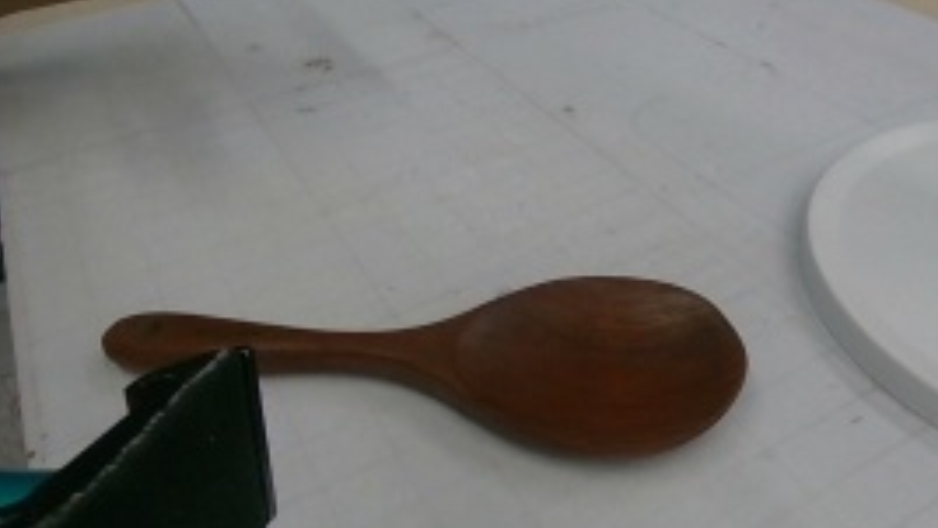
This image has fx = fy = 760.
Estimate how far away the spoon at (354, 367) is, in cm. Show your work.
Physical span ≈ 20.6 cm
Opposite edges: (124, 367), (743, 367)
Apparent span = 743 - 124 = 619 px
Depth = focal length · physical span / apparent span = 760 · 20.6 / 619 = 25.3 cm
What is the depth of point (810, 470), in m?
0.221
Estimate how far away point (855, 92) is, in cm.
37.8
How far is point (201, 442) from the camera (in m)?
0.078
